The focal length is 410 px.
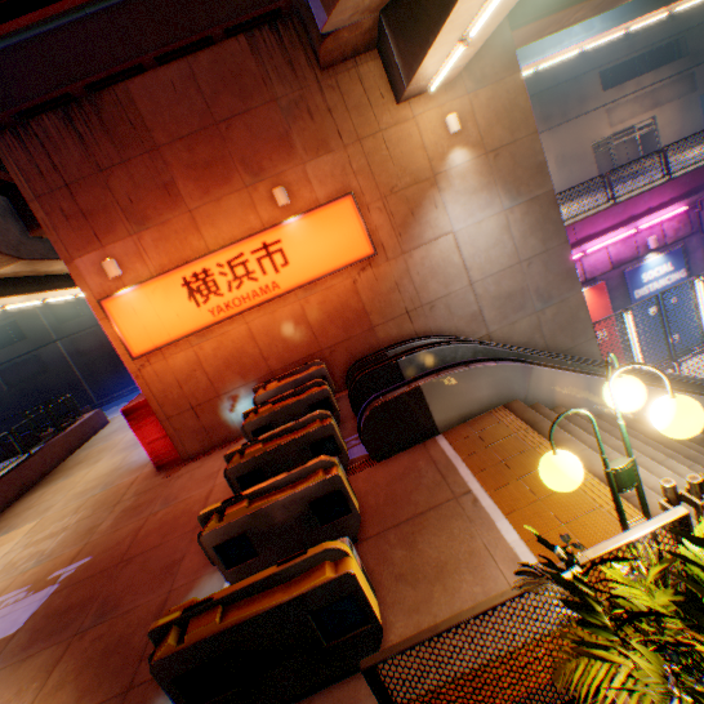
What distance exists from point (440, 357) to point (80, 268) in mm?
8860

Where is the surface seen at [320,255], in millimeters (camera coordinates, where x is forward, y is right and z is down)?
(10536, -785, -2452)

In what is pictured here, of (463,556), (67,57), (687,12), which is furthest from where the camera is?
(687,12)

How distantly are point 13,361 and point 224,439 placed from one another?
3267 centimetres

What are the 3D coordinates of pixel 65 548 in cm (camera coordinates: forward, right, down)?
(958, -640, 440)

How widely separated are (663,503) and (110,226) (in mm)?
11531

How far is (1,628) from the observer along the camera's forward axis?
24.7 feet

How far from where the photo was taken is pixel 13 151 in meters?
9.57

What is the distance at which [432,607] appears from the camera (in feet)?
13.9

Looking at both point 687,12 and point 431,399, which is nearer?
point 431,399

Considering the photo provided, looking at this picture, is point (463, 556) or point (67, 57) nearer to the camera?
point (463, 556)

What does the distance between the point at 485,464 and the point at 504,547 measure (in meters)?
1.55

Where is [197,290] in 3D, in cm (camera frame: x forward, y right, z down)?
(1043, -382, -153)

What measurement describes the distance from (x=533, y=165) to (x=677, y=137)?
37740mm

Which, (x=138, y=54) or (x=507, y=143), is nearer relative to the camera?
(x=138, y=54)

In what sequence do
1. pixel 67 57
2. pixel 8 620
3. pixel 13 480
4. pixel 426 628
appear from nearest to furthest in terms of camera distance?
1. pixel 426 628
2. pixel 8 620
3. pixel 67 57
4. pixel 13 480

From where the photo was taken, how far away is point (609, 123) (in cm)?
3507

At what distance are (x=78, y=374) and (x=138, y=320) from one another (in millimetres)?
29956

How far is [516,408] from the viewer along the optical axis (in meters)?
7.04

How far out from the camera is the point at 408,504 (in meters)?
5.91

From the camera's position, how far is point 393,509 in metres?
5.93

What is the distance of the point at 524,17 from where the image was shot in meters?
13.1

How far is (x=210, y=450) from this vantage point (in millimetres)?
11554
